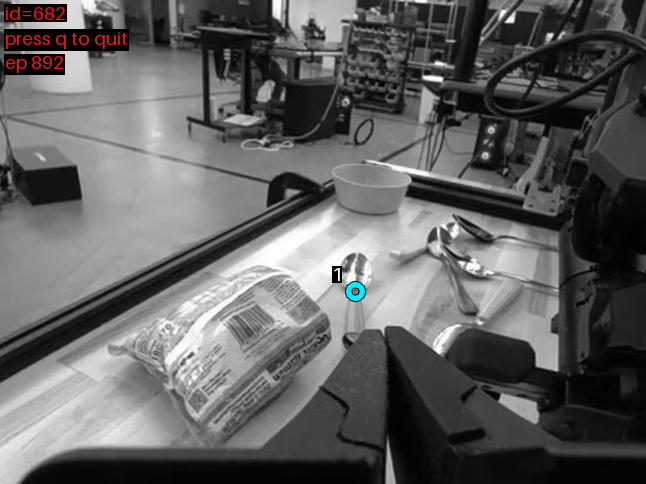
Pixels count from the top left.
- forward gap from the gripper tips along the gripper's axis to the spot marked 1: 0.343 meters.
